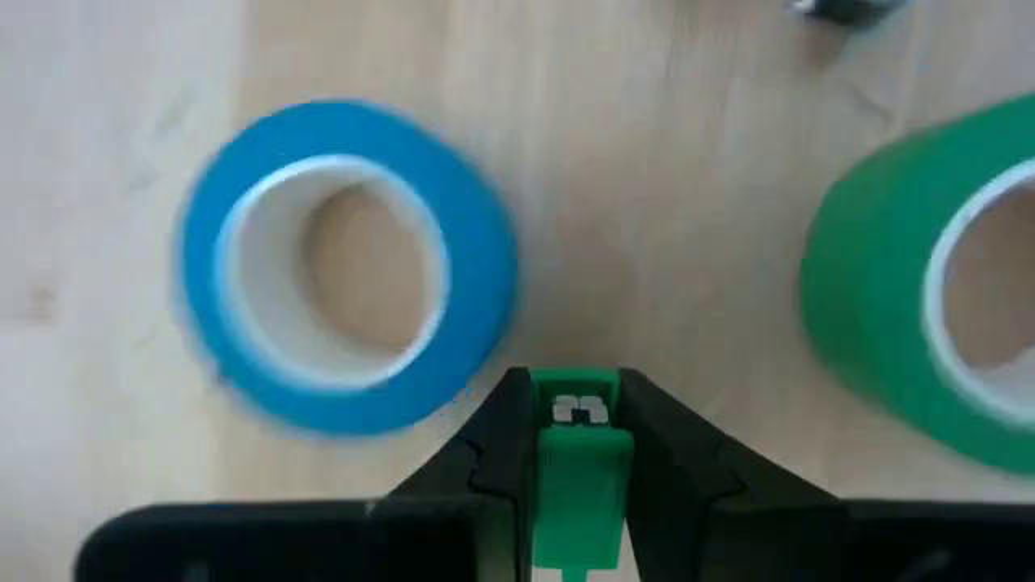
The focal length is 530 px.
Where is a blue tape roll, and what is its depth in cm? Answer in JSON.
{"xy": [345, 265], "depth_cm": 12.0}
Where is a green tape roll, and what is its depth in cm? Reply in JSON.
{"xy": [929, 303], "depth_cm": 8.2}
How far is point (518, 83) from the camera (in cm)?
11.2
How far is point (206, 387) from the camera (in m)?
0.128
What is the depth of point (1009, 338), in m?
0.105
